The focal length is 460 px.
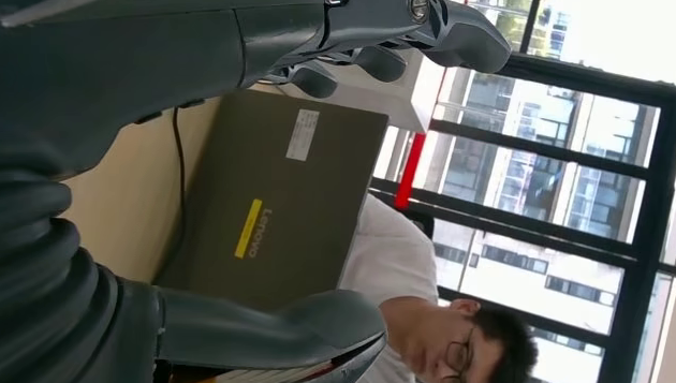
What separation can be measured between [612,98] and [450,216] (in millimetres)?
1126

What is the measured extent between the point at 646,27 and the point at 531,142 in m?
0.956

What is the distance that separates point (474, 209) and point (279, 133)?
90.22 inches

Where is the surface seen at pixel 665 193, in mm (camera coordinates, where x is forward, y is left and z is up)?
(2285, -1738, -15)

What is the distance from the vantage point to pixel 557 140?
2.513m

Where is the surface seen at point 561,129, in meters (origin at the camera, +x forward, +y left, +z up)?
(2.507, -1.273, 0.353)

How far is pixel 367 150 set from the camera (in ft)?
1.655

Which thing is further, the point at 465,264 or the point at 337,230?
the point at 465,264

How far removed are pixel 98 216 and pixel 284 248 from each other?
0.604 ft

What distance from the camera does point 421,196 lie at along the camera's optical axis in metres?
2.779

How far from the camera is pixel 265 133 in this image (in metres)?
0.560

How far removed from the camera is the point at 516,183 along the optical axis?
2.589 m

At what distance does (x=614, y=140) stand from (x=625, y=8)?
828mm

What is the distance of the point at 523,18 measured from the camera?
266.5 cm

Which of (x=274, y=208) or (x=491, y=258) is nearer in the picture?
(x=274, y=208)

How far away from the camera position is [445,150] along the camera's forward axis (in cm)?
276.3

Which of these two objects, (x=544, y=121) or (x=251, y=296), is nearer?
(x=251, y=296)

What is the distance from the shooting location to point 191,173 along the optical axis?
58.1 cm

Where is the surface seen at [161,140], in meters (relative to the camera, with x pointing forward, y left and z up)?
(0.517, 0.189, 0.056)

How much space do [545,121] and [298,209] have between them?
2.405 m

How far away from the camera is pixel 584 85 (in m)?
2.465
